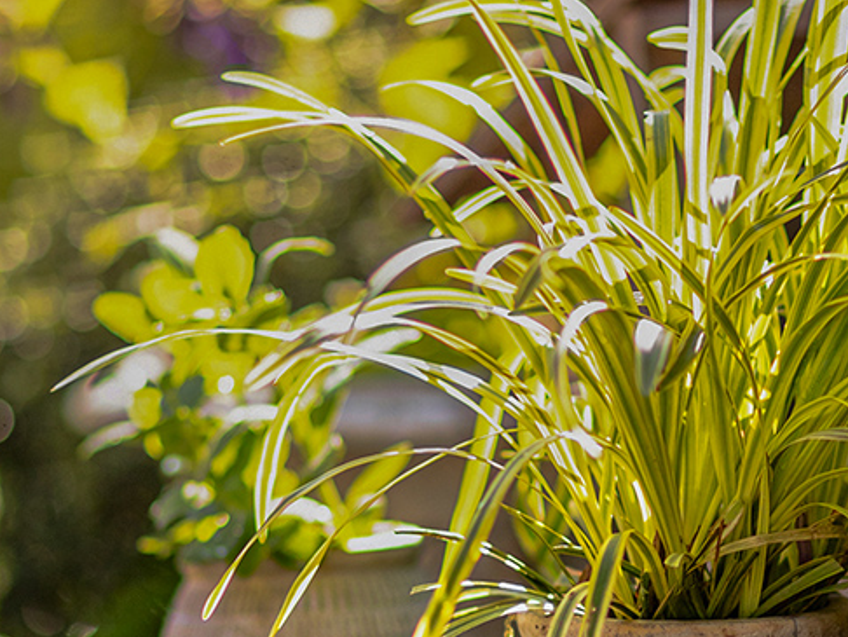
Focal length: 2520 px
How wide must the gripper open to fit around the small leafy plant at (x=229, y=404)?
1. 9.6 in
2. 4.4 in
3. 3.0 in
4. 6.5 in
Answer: 4
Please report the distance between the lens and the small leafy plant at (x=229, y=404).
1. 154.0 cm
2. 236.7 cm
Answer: 1
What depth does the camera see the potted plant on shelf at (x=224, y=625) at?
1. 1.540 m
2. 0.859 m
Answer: 1
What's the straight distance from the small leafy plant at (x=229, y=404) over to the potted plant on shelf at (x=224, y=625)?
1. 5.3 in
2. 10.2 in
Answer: 1
